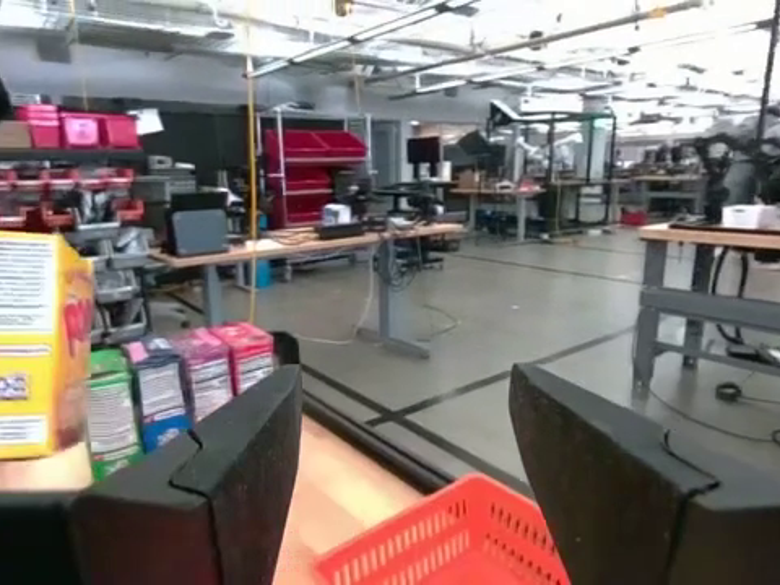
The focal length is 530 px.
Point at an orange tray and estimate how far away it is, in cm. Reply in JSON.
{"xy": [468, 537], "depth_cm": 38.0}
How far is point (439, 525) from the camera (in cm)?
36.4
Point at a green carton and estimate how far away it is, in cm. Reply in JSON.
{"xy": [114, 446], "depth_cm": 43.1}
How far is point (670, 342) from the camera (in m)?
2.670
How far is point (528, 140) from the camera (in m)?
5.840
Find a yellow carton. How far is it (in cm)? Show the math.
Position in the image: (31, 319)
Edges: (20, 456), (37, 234)
Size in the image = sqrt((37 - 20)**2 + (456 - 234)**2) = 223 px
True size ~ 11.8 cm
Distance from the camera = focal length * true size / size in the image = 530 * 11.8 / 223 = 28.0 cm
